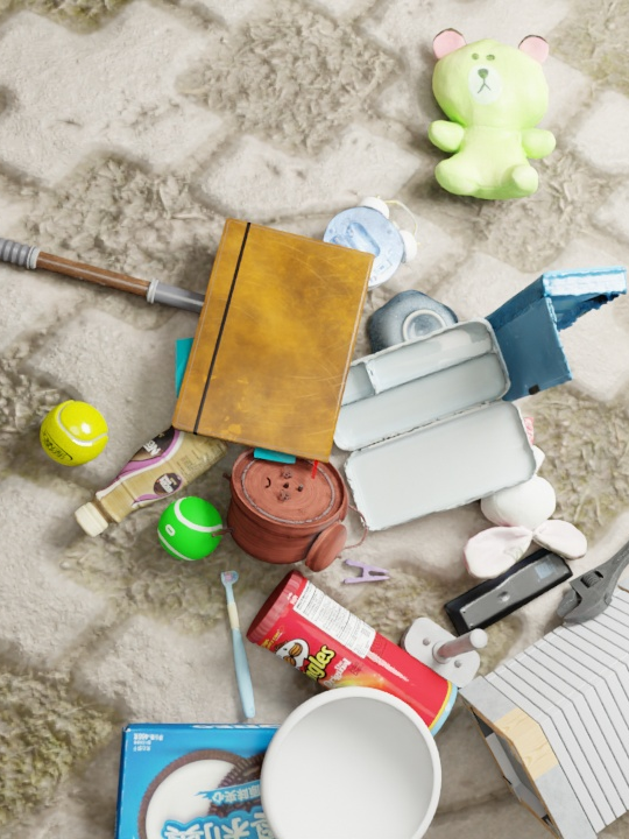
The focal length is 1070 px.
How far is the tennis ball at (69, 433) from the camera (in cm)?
108.9
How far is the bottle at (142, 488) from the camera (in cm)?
110.4
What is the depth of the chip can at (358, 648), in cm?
111.6
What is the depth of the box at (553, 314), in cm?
112.8
